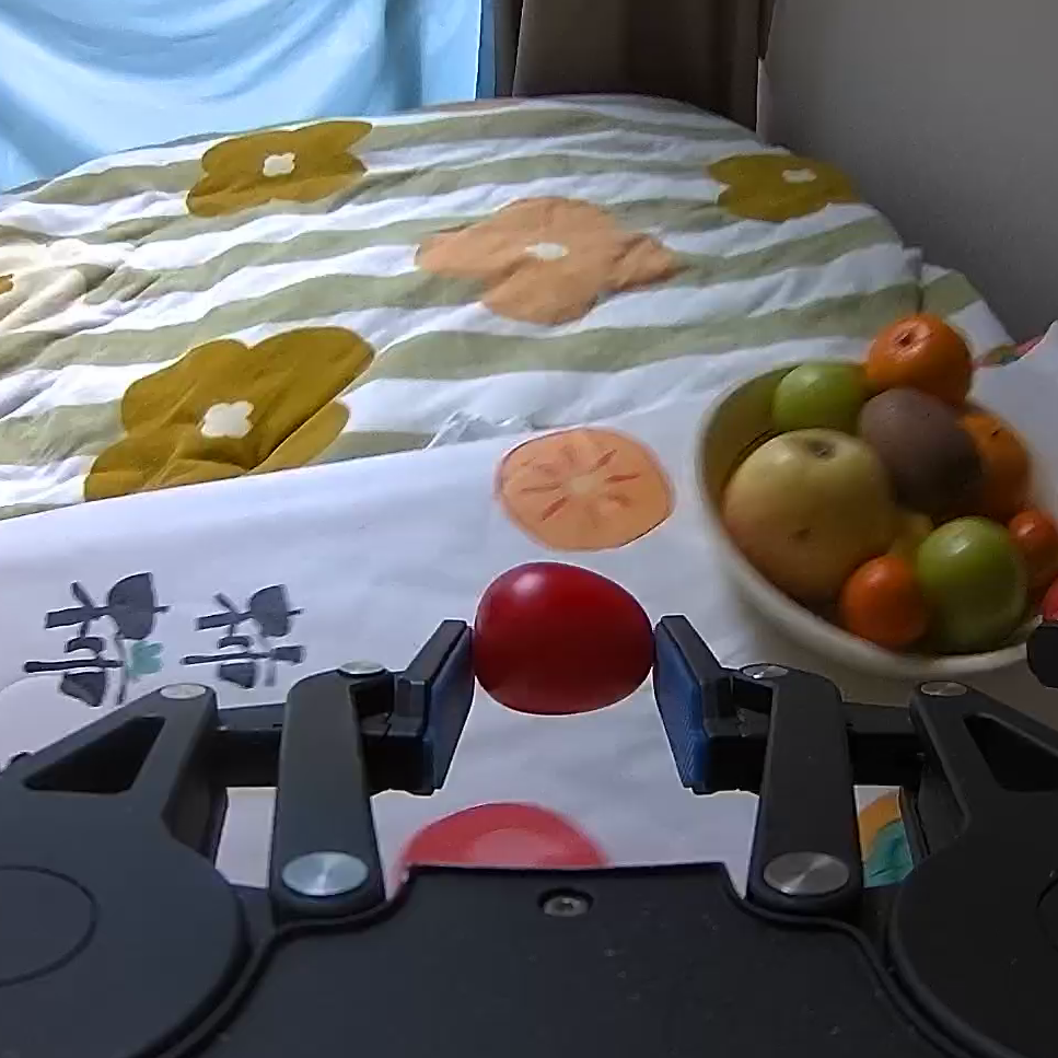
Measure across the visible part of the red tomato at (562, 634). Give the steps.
Real size ~ 2.7 cm
Edges: (562, 564), (562, 713)
Size in the image = 713 - 564 = 149 px
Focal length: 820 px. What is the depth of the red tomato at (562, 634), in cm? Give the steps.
Distance = focal length * real size / size in the image = 820 * 2.7 / 149 = 14.9 cm
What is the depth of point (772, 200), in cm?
103.9
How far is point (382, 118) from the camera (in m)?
1.188
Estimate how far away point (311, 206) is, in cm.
100.2
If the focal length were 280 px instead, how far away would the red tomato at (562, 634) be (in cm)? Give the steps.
Distance = focal length * real size / size in the image = 280 * 2.7 / 149 = 5.1 cm
